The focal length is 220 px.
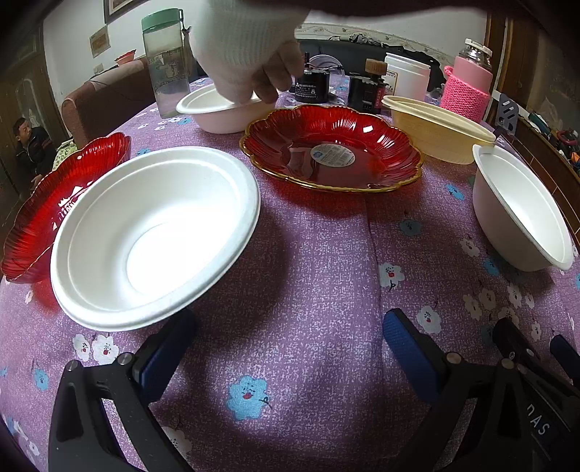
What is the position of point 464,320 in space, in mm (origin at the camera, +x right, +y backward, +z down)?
(113, -106, 49)

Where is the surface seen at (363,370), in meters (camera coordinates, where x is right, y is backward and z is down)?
(0.037, -0.095, 0.063)

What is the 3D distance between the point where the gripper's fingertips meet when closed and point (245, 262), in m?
0.04

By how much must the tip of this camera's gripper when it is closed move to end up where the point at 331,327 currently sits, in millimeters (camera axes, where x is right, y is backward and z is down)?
(22, 21, 9)

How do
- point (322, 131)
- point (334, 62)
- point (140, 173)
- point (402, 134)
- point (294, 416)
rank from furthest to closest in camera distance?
point (334, 62) → point (322, 131) → point (402, 134) → point (140, 173) → point (294, 416)

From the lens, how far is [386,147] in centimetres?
19.5

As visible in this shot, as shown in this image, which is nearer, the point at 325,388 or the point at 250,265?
the point at 325,388

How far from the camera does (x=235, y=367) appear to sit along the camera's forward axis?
0.318ft

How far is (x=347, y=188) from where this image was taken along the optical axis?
13.4 cm

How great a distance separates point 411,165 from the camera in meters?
0.16

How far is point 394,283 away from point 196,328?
0.386ft

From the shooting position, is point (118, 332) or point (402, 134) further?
point (402, 134)

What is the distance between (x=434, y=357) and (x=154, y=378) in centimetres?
10.5

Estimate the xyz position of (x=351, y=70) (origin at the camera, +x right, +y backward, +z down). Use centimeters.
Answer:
(36.9, -98.9, -103.0)

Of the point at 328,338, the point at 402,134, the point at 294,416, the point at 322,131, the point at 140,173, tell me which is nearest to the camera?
the point at 294,416

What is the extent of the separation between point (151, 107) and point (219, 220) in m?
0.44

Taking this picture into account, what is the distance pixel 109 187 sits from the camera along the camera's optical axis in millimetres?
117

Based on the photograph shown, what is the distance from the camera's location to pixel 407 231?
0.15 m

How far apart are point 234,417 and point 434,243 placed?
0.559ft

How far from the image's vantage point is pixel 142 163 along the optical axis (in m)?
0.13

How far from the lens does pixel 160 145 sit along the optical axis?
23.3 cm

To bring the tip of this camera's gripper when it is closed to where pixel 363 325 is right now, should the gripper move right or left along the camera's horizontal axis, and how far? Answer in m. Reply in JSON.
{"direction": "right", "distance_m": 0.040}

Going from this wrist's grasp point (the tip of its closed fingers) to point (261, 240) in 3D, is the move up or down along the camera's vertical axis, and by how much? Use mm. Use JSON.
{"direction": "up", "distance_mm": 38}

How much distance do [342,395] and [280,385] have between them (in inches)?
1.21

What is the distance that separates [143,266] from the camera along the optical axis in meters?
0.12

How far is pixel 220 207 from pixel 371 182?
0.13 metres

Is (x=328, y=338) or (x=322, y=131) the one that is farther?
(x=322, y=131)
